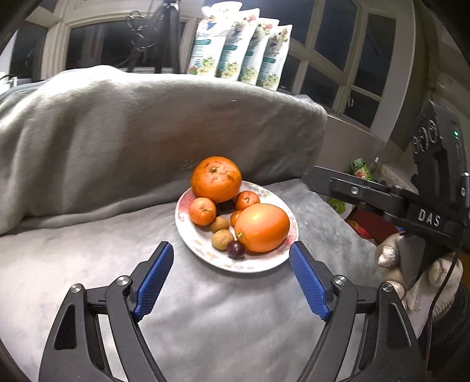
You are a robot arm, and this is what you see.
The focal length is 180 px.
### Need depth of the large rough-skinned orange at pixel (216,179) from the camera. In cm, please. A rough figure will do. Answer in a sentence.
Measured from the camera, the large rough-skinned orange at pixel (216,179) is 24 centimetres away.

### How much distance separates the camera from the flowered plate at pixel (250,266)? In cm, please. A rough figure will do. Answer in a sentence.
From the viewpoint of this photo, the flowered plate at pixel (250,266) is 20 centimetres away.

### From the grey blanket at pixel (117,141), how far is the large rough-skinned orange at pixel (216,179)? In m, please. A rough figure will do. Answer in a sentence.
The grey blanket at pixel (117,141) and the large rough-skinned orange at pixel (216,179) are 0.14 metres apart.

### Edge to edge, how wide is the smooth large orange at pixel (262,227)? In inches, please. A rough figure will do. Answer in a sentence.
To grasp the smooth large orange at pixel (262,227), the gripper must open about 3 inches.

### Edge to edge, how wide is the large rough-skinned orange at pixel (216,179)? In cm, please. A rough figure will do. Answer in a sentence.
Measured across, the large rough-skinned orange at pixel (216,179) comes to 7 centimetres.

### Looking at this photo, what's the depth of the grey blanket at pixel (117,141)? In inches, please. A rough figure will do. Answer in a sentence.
In this image, the depth of the grey blanket at pixel (117,141) is roughly 7 inches.

